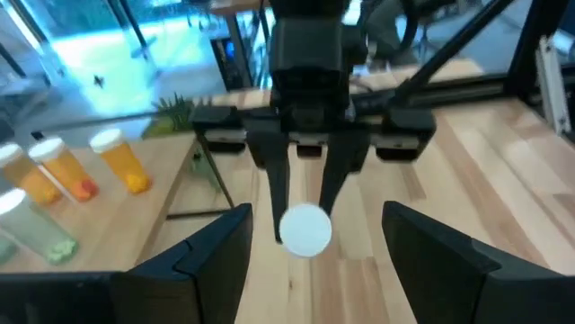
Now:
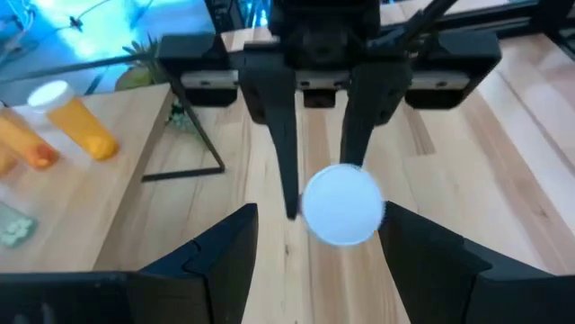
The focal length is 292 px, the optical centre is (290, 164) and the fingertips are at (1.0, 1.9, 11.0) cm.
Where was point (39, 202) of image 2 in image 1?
[80, 227]
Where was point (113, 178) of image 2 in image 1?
[145, 209]
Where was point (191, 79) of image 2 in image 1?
[213, 135]
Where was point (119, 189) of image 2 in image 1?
[150, 219]
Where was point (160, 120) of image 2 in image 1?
[186, 161]
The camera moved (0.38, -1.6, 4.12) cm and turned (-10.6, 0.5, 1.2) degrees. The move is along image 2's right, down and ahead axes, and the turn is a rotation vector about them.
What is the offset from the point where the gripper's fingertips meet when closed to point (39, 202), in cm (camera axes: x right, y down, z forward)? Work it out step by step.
Same point in image 1: (80, 227)
Lens distortion: small
Without the rotation = (80, 227) rotated by (10.6, -0.5, -1.2) degrees = (82, 177)
Disparity in x = 82 - 39 = 43 px
Pixels from centre = 82 - 290 = -208 px
Depth = (focal length * move right - pixels from centre * move ahead) / disparity = (292 * 0.38 - (-208) * 4.12) / 43 = (110.96 - (-856.96)) / 43 = 967.92 / 43 = 22.5 cm
Right of the camera ≈ -19.7 cm
Down from the camera ≈ 2.9 cm
From the fingertips = (right, down, depth) - fingertips = (-19.7, 2.9, 22.5) - (1.0, 1.9, 11.0) = (-20.7, 1.0, 11.5) cm
If I closed now, would that point be between the fingertips? no
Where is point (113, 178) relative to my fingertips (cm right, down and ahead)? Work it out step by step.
Same point in image 1: (145, 209)
Lens distortion: small
Without the rotation = (145, 209) rotated by (10.6, -0.5, -1.2) degrees = (144, 158)
Disparity in x = 144 - 113 = 31 px
Pixels from centre = 144 - 290 = -146 px
Depth = (focal length * move right - pixels from centre * move ahead) / disparity = (292 * 0.38 - (-146) * 4.12) / 31 = (110.96 - (-601.52)) / 31 = 712.48 / 31 = 23.0 cm
Right of the camera ≈ -14.1 cm
Down from the camera ≈ 1.1 cm
From the fingertips = (right, down, depth) - fingertips = (-14.1, 1.1, 23.0) - (1.0, 1.9, 11.0) = (-15.1, -0.8, 12.0) cm
If I closed now, would that point be between the fingertips? no
